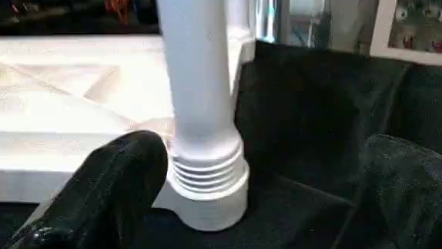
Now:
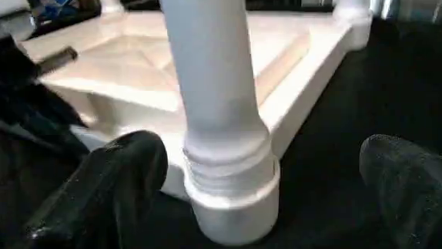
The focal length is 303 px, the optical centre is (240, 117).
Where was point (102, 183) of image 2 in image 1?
on the gripper
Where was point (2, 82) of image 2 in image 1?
out of view
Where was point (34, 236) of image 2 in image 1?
on the gripper
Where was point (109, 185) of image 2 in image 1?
on the gripper
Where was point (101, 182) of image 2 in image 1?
on the gripper
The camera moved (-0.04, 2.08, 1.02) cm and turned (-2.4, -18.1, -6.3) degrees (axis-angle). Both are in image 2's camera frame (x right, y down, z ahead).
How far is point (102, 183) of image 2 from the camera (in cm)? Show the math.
In image 1: it moves with the camera, so can't triangulate
Estimated depth ~ 6.8 cm
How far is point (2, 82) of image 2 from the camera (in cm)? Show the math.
In image 1: out of view, so can't triangulate
Estimated depth ~ 23.4 cm
